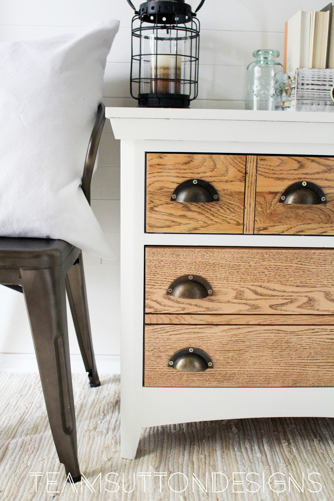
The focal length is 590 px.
I'd like to know the width of the clear glass jar. I need it in mm. A rough figure will do. Leave out the unit.
68
Of the metal chair leg at pixel 53,358 and the clear glass jar, which sits deeper in the scene?
clear glass jar
Work out how far the pillar candle inside lantern at pixel 166,73 is from the camera's viewpoint. I need it in mm. A rough figure will do. Leave out the unit.
1221
For my lab report, what is the width of the pillar candle inside lantern at pixel 166,73? I need it in mm. A rough figure will do. Leave out the unit.
61
How much length does the screw on drawer pull at pixel 194,192 have? I need it in mm. A rough figure will do. Leave out the unit.
78
What's your best estimate of how long the metal chair leg at pixel 53,358 is? I need it in mm. A rough figure will do. Leave out the unit.
371
Can u tell how long the clear glass jar is
I need it in mm. A rough figure will do. Leave out the unit.
135
